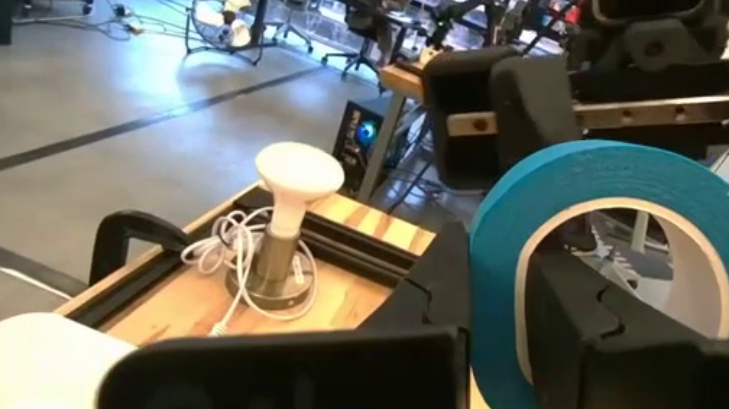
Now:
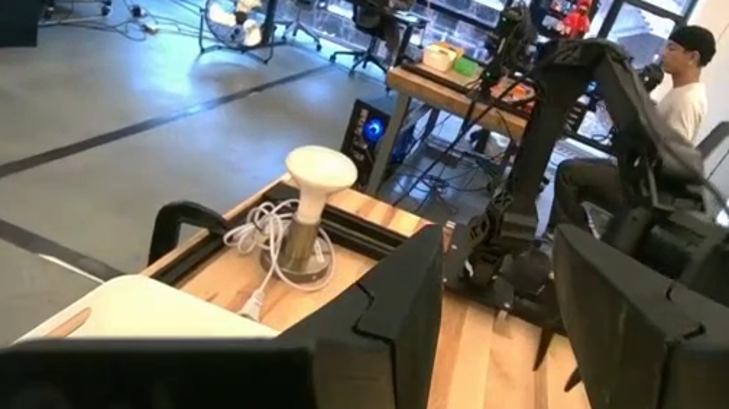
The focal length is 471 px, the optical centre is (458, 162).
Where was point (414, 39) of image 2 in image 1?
[407, 42]
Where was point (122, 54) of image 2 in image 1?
[103, 54]
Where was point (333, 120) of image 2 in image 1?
[324, 123]
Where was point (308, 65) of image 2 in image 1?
[299, 67]
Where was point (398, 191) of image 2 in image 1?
[392, 197]
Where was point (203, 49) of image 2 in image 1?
[189, 50]
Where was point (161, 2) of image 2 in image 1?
[147, 2]
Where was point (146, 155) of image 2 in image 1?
[124, 159]
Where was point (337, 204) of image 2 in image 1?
[322, 212]
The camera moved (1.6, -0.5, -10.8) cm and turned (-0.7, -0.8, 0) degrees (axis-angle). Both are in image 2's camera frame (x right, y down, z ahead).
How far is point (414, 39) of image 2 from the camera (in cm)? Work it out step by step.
In image 1: (407, 42)
Lens distortion: small
Corrected for the turn = (407, 42) rotated by (0.7, 0.8, 0) degrees = (413, 36)
Shift in y = 36 - 39 = -3 px, too small to triangulate
Depth by eye ≈ 404.6 cm
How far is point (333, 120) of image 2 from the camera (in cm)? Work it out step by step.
In image 1: (324, 123)
Lens distortion: small
Corrected for the turn = (324, 123) rotated by (0.7, 0.8, 0) degrees = (331, 117)
Shift in y = 117 - 120 = -3 px, too small to triangulate
Depth by eye ≈ 344.1 cm
